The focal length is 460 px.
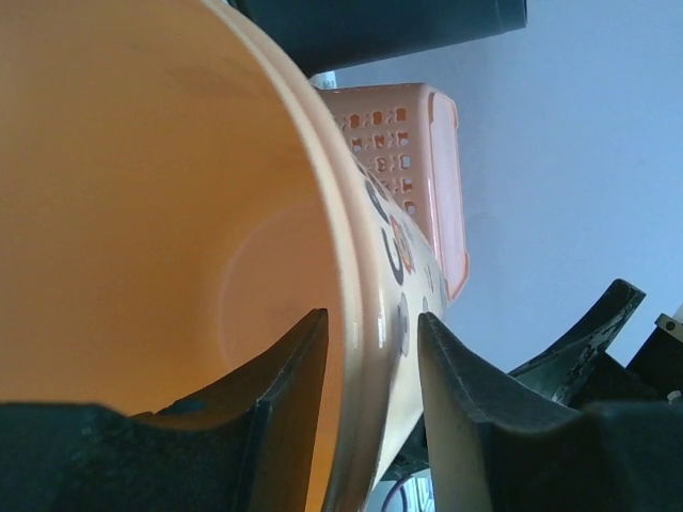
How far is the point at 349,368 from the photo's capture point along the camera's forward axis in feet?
0.308

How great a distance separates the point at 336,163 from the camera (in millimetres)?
120

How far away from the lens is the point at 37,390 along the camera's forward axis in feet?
0.645

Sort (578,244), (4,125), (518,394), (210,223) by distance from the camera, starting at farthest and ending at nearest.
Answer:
(578,244)
(210,223)
(4,125)
(518,394)

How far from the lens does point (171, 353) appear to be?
225 millimetres

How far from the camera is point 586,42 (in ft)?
1.880

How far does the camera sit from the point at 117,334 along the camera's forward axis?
8.53 inches

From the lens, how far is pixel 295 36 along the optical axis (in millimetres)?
476

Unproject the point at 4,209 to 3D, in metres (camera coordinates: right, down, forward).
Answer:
(-0.134, -0.019, 0.194)

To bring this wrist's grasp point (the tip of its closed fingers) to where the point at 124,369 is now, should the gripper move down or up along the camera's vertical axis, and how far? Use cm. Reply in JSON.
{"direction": "down", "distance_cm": 3.1}

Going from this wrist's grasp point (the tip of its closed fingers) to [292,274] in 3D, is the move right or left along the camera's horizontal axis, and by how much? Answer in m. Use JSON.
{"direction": "left", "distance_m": 0.034}

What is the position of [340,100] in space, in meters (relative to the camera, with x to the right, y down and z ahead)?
(0.001, -0.145, 0.431)

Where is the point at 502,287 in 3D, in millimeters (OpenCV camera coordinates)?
(254, 50, 704)

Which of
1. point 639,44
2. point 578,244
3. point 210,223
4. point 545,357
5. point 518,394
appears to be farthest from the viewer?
point 578,244

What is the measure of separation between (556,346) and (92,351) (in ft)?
0.862

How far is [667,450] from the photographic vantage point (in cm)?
3.1

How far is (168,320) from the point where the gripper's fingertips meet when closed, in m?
0.123

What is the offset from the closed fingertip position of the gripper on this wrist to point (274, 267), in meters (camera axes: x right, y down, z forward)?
(-0.043, -0.015, 0.083)

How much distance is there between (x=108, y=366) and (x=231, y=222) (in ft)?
0.280

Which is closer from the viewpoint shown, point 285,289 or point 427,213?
point 285,289

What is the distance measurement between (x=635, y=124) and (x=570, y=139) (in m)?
0.082

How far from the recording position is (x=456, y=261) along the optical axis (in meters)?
0.483

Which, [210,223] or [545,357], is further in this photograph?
[545,357]

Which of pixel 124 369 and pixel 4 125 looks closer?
pixel 4 125

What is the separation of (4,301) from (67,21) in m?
0.112

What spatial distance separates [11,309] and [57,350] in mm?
24

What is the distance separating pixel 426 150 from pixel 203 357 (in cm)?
27.2
